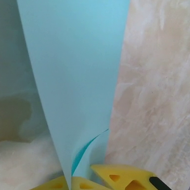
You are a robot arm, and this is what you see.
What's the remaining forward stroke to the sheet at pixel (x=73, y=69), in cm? 3.8 cm
